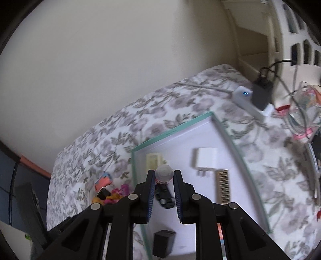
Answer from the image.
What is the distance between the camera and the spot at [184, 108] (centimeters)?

35.7 centimeters

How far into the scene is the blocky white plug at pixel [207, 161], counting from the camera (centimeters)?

22.2 centimeters

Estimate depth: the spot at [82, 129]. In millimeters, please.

607 millimeters

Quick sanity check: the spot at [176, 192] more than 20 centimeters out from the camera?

No

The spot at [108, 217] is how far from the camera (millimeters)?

60 millimeters

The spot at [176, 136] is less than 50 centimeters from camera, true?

Yes

